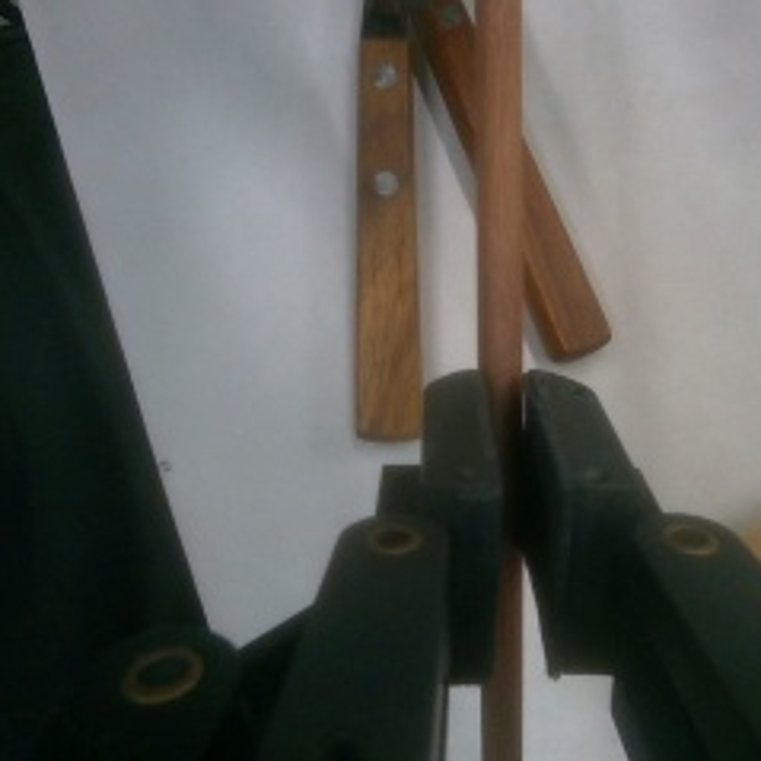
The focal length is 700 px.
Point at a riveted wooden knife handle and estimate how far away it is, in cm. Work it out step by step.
Pixel: (390, 412)
Opposite edges: (358, 230), (415, 230)
Size in the image = 415 - 358 = 57 px
Real size: about 1.4 cm
Depth = focal length * real size / size in the image = 700 * 1.4 / 57 = 17.2 cm
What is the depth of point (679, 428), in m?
0.174
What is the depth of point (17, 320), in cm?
21.7
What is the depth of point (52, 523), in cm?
20.3
